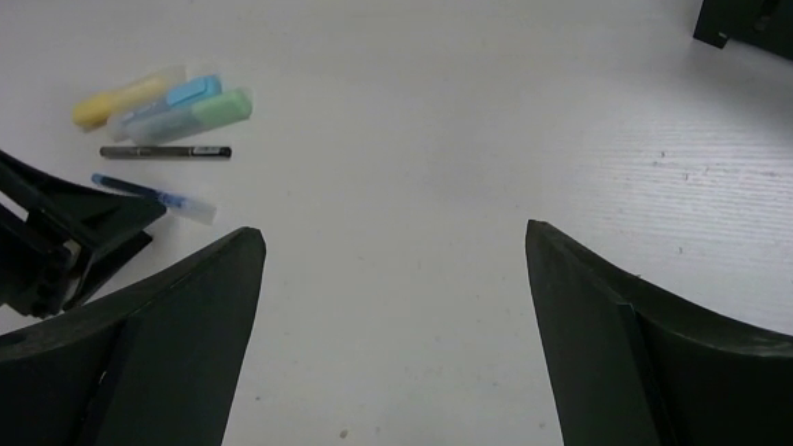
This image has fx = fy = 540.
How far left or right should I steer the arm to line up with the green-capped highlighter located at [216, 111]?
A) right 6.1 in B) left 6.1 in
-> B) left 6.1 in
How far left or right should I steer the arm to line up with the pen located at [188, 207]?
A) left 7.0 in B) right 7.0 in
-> A) left 7.0 in
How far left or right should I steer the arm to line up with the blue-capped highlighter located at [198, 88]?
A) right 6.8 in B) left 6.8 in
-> B) left 6.8 in
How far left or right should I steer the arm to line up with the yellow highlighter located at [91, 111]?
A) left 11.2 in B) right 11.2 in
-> A) left 11.2 in
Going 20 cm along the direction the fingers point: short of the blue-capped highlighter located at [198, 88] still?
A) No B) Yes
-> B) Yes
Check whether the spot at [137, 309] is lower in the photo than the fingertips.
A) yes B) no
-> A) yes
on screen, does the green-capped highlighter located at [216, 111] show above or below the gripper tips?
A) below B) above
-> B) above
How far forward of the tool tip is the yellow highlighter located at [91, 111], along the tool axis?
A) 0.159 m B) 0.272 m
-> B) 0.272 m
